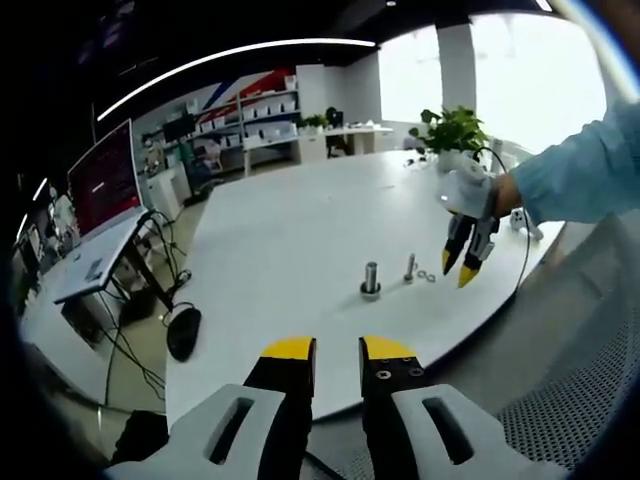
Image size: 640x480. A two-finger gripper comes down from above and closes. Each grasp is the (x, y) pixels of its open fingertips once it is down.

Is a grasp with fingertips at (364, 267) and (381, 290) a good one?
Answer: Yes

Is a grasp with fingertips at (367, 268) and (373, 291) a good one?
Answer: Yes

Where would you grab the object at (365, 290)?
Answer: [[351, 279], [390, 279]]

